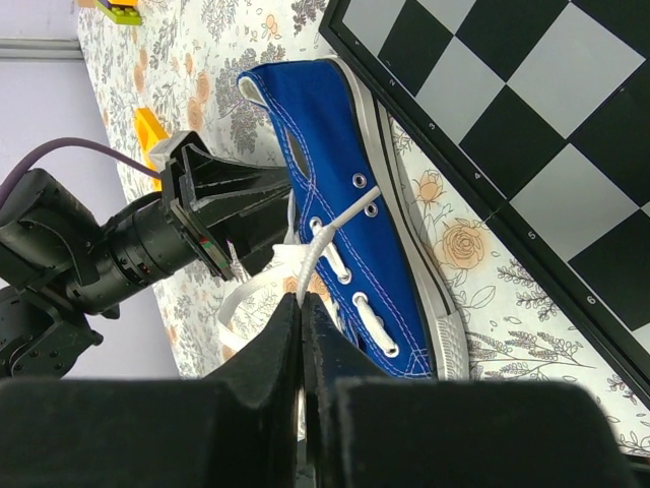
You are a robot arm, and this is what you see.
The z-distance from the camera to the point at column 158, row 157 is 0.400 m.
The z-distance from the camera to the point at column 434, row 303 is 0.254 m.
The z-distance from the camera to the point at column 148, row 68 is 0.563 m.
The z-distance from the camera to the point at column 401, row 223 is 0.265 m.
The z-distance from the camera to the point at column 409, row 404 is 0.033 m.
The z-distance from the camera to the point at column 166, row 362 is 0.853 m.
